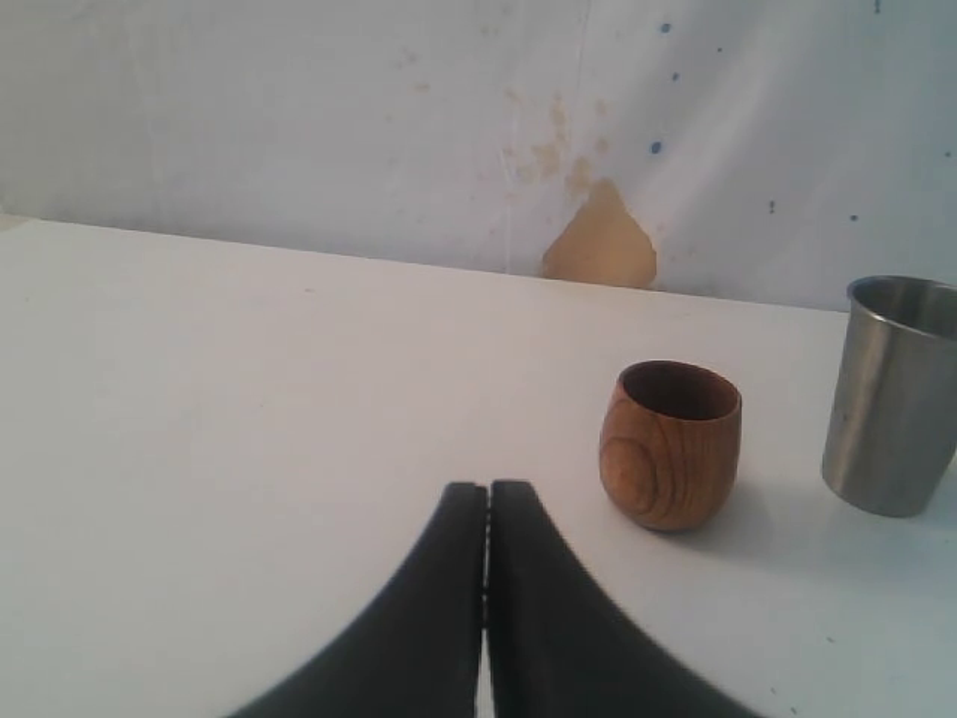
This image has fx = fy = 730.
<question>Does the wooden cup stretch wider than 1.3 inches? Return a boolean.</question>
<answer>True</answer>
